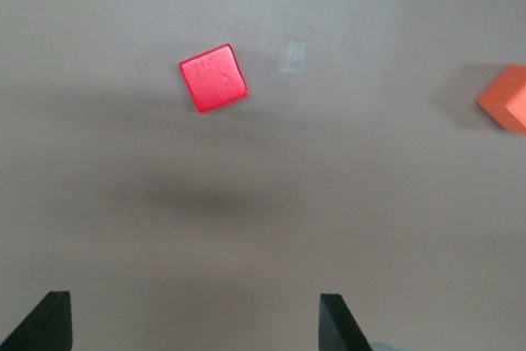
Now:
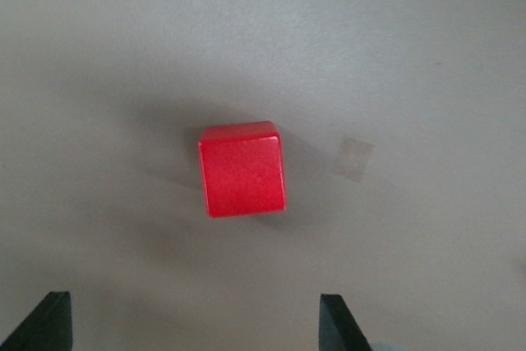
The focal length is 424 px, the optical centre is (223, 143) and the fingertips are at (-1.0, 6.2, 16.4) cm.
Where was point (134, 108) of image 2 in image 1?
[131, 61]
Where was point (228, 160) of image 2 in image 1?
[201, 71]
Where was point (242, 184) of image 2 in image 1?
[215, 85]
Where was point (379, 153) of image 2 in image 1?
[308, 46]
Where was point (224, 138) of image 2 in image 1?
[195, 58]
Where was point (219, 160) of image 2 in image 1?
[195, 73]
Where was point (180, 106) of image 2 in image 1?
[162, 51]
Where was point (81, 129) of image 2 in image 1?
[96, 86]
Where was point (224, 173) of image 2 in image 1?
[201, 80]
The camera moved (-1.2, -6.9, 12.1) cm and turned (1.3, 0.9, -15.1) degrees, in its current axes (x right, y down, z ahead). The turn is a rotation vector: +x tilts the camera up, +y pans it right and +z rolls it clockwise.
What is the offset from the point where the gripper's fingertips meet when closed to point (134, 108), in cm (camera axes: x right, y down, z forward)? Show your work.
Same point in image 1: (131, 61)
Lens distortion: small
With the camera's turn undone = (131, 61) rotated by (-1.3, -0.9, 15.1) degrees = (148, 49)
Shift in y = 49 - 108 = -59 px
Pixels from centre = 49 - 143 = -94 px
Depth = (focal length × move down - pixels from centre × move ahead) / shift = (424 × (-6.9) - (-94) × 12.1) / (-59) = (-2925.6 - (-1137.4)) / (-59) = -1788.2 / (-59) = 30.3 cm
Right of the camera = (x - centre x) × depth / focal length = (134 - 223) × 30.3 / 424 = -6.4 cm
Down from the camera = (y - centre y) × depth / focal length = (108 - 143) × 30.3 / 424 = -2.5 cm
Offset = (right, down, depth) - fingertips = (-6.4, -2.5, 30.3) - (-1.0, 6.2, 16.4) = (-5.4, -8.7, 13.9) cm
Is that point where the fingertips would close? no
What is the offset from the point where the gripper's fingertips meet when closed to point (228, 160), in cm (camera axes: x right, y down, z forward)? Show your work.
Same point in image 1: (201, 71)
Lens distortion: small
With the camera's turn undone = (201, 71) rotated by (-1.3, -0.9, 15.1) degrees = (213, 77)
Shift in y = 77 - 160 = -83 px
Pixels from centre = 77 - 143 = -66 px
Depth = (focal length × move down - pixels from centre × move ahead) / shift = (424 × (-6.9) - (-66) × 12.1) / (-83) = (-2925.6 - (-798.6)) / (-83) = -2127 / (-83) = 25.6 cm
Right of the camera = (x - centre x) × depth / focal length = (228 - 223) × 25.6 / 424 = 0.3 cm
Down from the camera = (y - centre y) × depth / focal length = (160 - 143) × 25.6 / 424 = 1.0 cm
Offset = (right, down, depth) - fingertips = (0.3, 1.0, 25.6) - (-1.0, 6.2, 16.4) = (1.3, -5.2, 9.2) cm
Is that point where the fingertips would close? no
